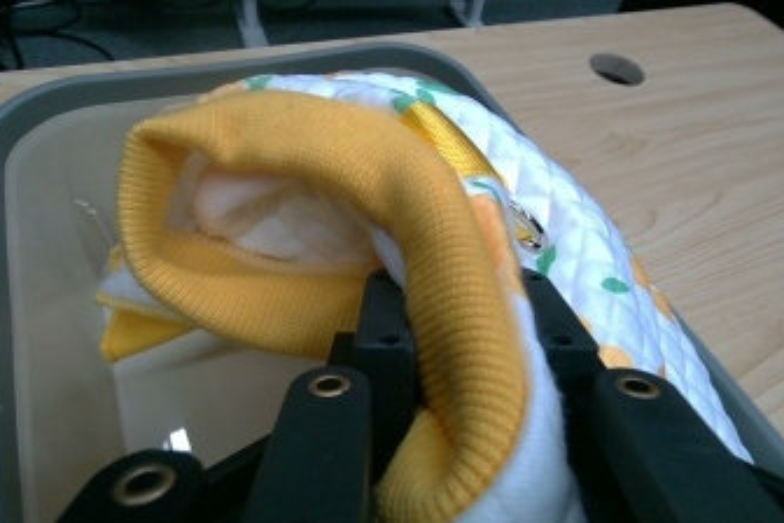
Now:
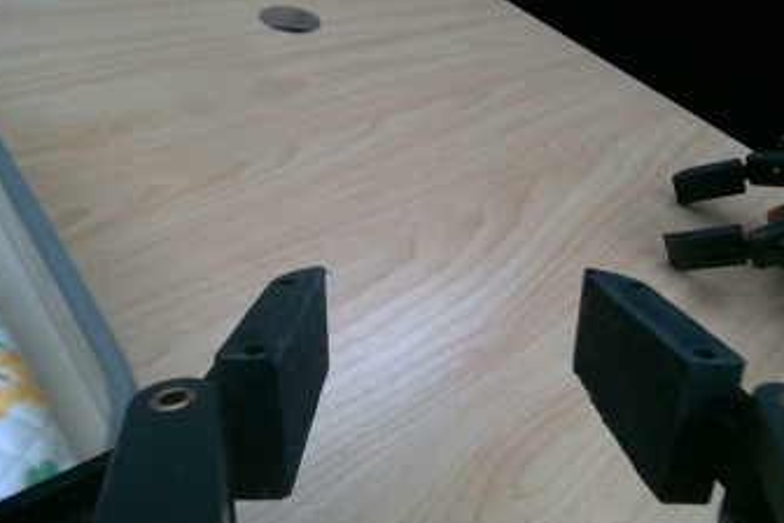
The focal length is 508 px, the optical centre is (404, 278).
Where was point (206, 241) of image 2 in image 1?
hidden
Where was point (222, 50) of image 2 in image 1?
[568, 100]
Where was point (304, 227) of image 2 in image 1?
[682, 297]
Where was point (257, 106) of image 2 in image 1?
[612, 163]
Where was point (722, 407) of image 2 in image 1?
on the gripper
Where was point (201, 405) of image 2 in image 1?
on the gripper
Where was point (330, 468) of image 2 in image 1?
out of view
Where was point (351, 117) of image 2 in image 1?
[696, 184]
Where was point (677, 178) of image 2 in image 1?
out of view
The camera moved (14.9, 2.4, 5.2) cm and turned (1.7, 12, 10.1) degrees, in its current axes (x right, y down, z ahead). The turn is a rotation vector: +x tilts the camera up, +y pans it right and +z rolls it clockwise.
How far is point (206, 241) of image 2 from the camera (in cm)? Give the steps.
In image 1: hidden, so can't triangulate
Depth by eye ~ 24.7 cm
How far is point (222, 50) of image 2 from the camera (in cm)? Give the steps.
In image 1: (568, 100)
Lens distortion: small
Without the rotation = (568, 100) rotated by (-1.7, -12, -10.1) degrees = (426, 107)
Shift in x = 426 - 222 = 204 px
Pixels from centre = 426 - 404 = 22 px
Depth = (focal length * move right - pixels from centre * move ahead) / shift = (508 * 14.9 - 22 * 5.2) / 204 = (7569.2 - 114.4) / 204 = 7454.8 / 204 = 36.5 cm
